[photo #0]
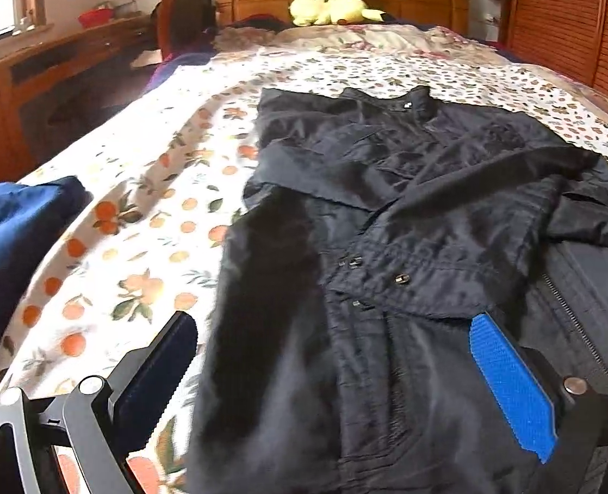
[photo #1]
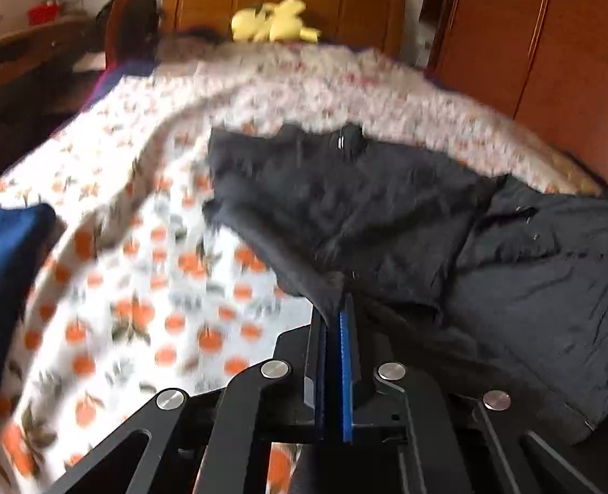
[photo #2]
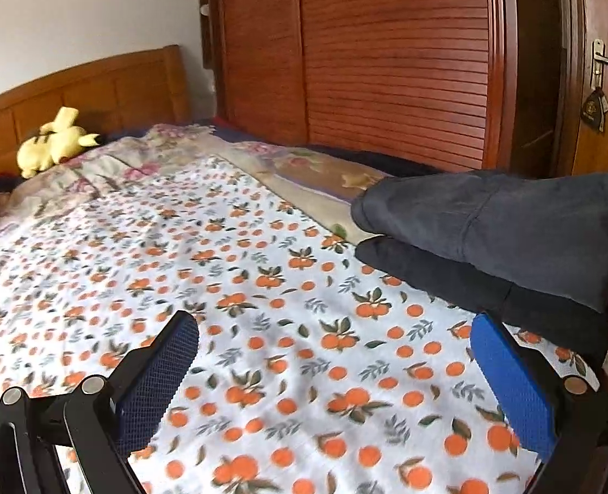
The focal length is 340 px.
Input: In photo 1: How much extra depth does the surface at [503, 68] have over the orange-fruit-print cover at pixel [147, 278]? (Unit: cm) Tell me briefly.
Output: Something like 79.1cm.
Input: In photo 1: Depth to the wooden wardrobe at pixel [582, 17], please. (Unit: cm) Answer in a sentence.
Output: The camera is 64.0cm from the wooden wardrobe at pixel [582, 17].
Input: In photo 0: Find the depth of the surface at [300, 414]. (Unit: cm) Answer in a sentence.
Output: That's 15.0cm.
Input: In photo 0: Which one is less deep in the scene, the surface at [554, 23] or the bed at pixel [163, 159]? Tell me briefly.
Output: Looks like the bed at pixel [163, 159].
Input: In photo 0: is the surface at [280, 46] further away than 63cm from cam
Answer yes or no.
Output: yes
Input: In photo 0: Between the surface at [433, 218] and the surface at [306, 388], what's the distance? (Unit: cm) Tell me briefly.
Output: 17.8cm
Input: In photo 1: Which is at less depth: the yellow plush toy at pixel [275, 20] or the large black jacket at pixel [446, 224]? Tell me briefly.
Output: The large black jacket, it seems.
